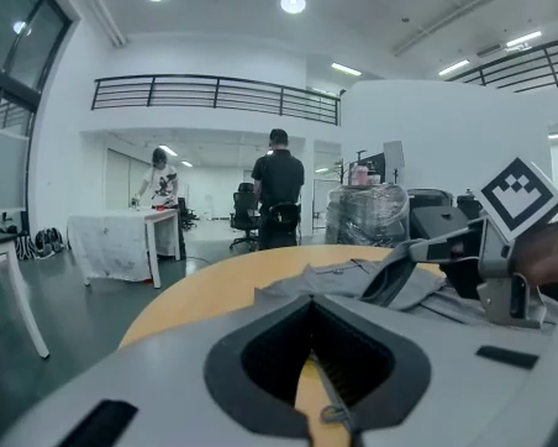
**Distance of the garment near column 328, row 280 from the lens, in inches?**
19.8 in

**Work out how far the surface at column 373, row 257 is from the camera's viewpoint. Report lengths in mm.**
689 mm

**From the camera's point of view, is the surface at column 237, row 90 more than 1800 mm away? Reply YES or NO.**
YES

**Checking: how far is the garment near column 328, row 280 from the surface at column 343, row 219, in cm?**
105.3 cm

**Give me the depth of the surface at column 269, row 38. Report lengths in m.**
3.506 m

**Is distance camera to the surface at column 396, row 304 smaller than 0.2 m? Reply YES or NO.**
NO

